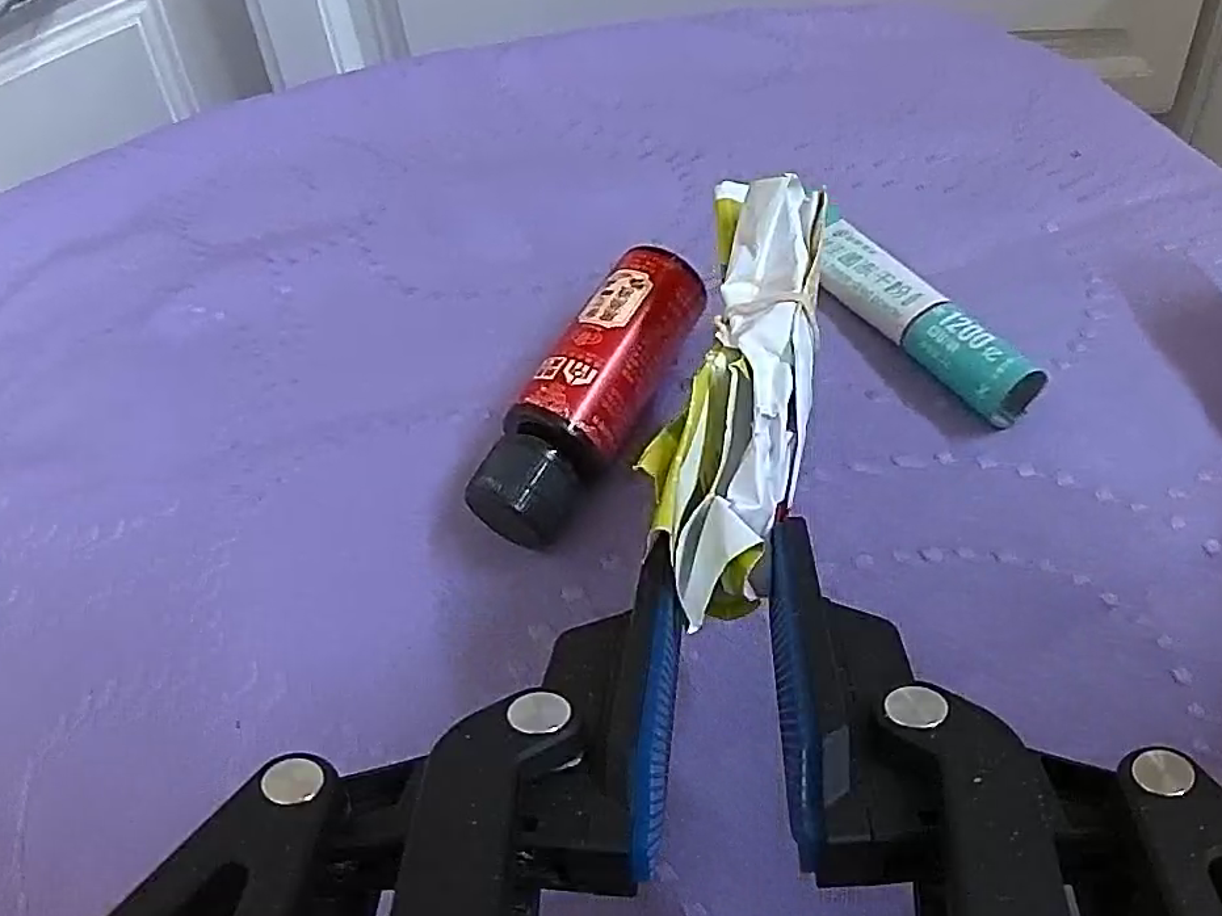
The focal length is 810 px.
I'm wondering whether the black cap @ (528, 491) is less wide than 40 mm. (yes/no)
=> yes
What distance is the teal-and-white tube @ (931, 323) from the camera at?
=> approximately 18.1 cm
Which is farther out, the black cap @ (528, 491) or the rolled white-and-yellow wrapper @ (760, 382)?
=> the black cap
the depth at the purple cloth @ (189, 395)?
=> approximately 18.3 cm
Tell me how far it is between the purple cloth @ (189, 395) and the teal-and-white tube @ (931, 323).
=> approximately 19.3 cm
